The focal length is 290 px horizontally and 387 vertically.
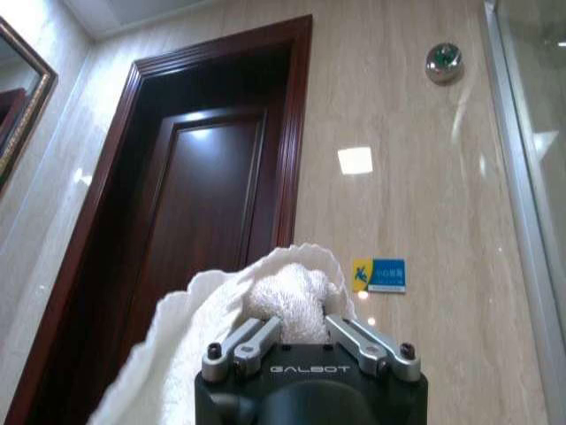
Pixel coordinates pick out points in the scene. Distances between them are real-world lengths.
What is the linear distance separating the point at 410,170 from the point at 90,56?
1639 millimetres

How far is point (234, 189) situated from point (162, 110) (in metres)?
0.509

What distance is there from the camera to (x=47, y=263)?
1.033 meters

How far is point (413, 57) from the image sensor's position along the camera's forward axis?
853 millimetres

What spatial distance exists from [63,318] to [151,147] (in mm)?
567

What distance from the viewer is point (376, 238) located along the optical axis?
700 millimetres

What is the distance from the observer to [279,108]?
104.9 cm

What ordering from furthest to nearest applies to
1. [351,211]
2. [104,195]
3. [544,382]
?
1. [104,195]
2. [351,211]
3. [544,382]

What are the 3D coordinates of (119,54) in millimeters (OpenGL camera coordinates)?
(-827, 591, -1399)

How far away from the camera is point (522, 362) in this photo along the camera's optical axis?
545mm

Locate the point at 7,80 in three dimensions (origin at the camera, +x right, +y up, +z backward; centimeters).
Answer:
(-122.9, 44.1, -124.8)

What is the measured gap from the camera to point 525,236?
585 mm

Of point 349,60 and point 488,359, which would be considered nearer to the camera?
point 488,359

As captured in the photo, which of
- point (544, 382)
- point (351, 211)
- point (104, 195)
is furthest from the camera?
point (104, 195)

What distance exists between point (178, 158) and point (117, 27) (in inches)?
30.47

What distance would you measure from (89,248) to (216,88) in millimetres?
640

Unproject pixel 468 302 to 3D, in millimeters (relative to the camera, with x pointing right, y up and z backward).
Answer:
(384, -139, -607)

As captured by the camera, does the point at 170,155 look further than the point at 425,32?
Yes

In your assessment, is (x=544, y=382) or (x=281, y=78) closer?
(x=544, y=382)

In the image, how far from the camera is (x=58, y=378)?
863 mm

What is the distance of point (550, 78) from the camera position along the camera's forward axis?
23.28 inches

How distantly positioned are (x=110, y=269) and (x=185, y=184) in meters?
0.345

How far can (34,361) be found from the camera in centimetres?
83.8
